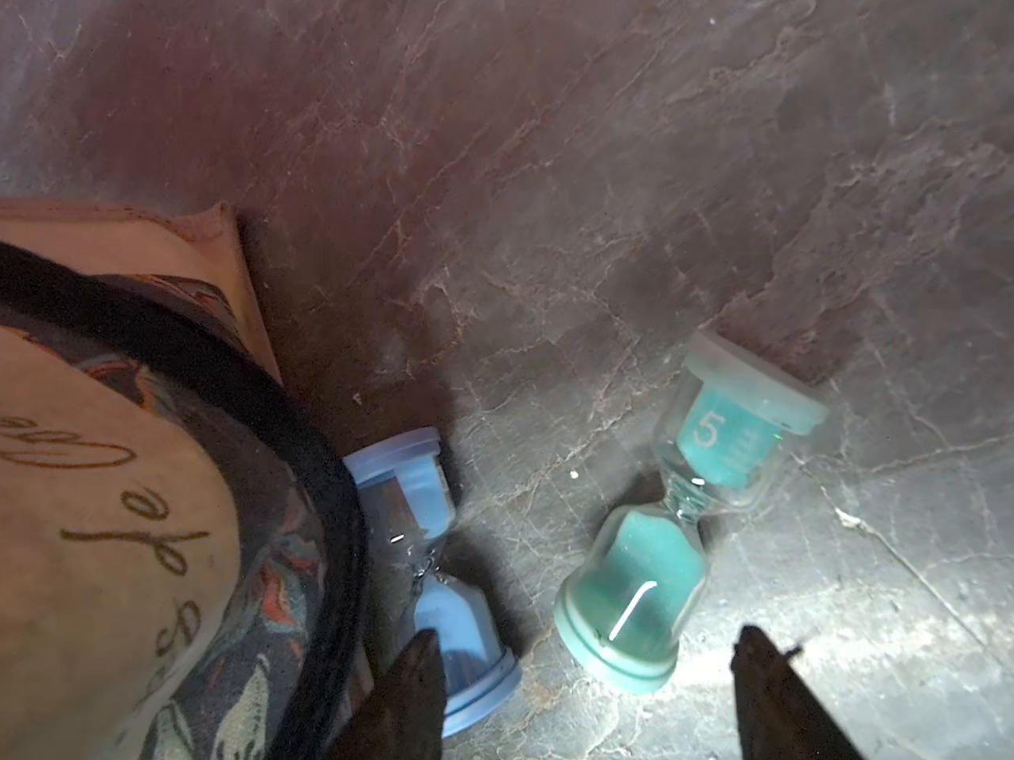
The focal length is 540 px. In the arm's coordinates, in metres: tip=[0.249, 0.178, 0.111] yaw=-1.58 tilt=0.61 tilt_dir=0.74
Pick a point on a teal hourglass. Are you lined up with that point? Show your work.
Teal hourglass: pixel (678, 524)
Where the gripper would land if it went straight down: (706, 514)
Offset right in the image: about -0.006 m
Offset up in the image: about 0.000 m
Image right, in the arm's axes = (cos(yaw), sin(yaw)) = (cos(-1.58), sin(-1.58)) = (-0.009, -1.000)
Image up, in the arm's axes = (-sin(yaw), cos(yaw)) = (1.000, -0.009)
Move = offset right * image right + offset up * image up = -0.006 * (-0.009, -1.000) + 0.000 * (1.000, -0.009) = (0.000, 0.006) m
New position = tip + move = (0.249, 0.178) + (0.000, 0.006) = (0.249, 0.184) m
Distance to move = sqrt(0.000^2 + 0.006^2) = 0.006 m
Lined up (within 0.02 m)? 0.006 < 0.02, so yes
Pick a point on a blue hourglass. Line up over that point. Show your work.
Blue hourglass: pixel (459, 629)
Where the gripper would land if it went straight down: (706, 514)
Offset right in the image: about -0.088 m
Offset up in the image: about -0.047 m
Image right, in the arm's axes = (cos(yaw), sin(yaw)) = (cos(-1.58), sin(-1.58)) = (-0.009, -1.000)
Image up, in the arm's axes = (-sin(yaw), cos(yaw)) = (1.000, -0.009)
Move = offset right * image right + offset up * image up = -0.088 * (-0.009, -1.000) + (-0.047) * (1.000, -0.009) = (-0.046, 0.088) m
New position = tip + move = (0.249, 0.178) + (-0.046, 0.088) = (0.203, 0.266) m
Distance to move = sqrt((-0.046)^2 + 0.088^2) = 0.099 m
Lined up to begin with (within 0.02 m)? 0.099 >= 0.02, so no
